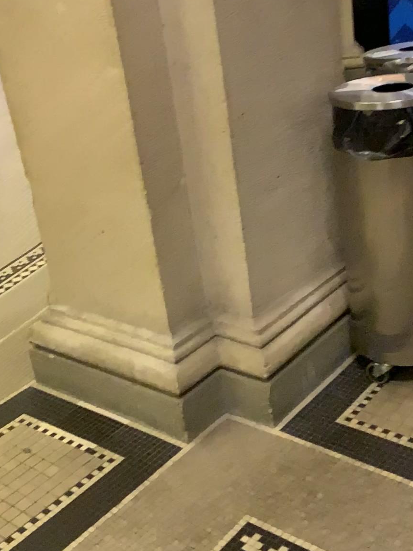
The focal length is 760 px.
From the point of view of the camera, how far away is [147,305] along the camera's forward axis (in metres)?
2.26

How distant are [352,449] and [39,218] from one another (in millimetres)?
1198

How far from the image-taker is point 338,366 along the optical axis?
251 cm

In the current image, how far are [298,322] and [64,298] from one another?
78 cm

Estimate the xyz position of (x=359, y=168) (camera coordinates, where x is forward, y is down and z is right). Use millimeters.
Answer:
(2217, -314, 450)

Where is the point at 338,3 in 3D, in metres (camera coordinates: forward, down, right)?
(2.37, -0.86, 0.42)

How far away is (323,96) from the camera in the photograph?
239 cm

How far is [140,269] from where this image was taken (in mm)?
2222

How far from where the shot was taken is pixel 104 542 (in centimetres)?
195

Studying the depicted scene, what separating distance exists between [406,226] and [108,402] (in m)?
1.07

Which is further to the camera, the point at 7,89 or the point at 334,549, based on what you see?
the point at 7,89

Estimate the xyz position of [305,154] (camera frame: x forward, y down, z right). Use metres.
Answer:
(2.37, -0.38, 0.31)

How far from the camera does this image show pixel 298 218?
94.8 inches

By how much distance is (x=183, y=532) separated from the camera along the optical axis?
6.40 ft

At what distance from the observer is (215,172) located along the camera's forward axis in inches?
84.8

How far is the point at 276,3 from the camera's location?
215 cm

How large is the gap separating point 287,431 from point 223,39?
1.14m

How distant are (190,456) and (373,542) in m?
0.62

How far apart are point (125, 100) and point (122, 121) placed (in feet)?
0.19
